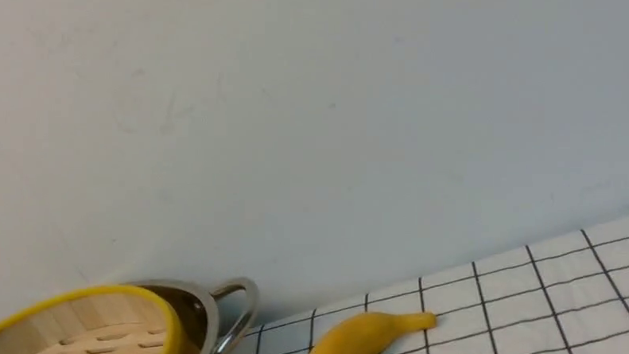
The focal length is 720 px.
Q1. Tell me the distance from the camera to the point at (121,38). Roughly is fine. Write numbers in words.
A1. fifty-four centimetres

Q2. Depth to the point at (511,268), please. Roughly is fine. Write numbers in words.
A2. fifty-seven centimetres

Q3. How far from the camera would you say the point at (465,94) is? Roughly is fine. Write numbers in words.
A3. fifty-four centimetres

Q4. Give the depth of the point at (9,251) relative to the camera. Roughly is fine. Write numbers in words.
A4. sixty-one centimetres

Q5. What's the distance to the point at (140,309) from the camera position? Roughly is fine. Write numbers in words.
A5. fifty-eight centimetres

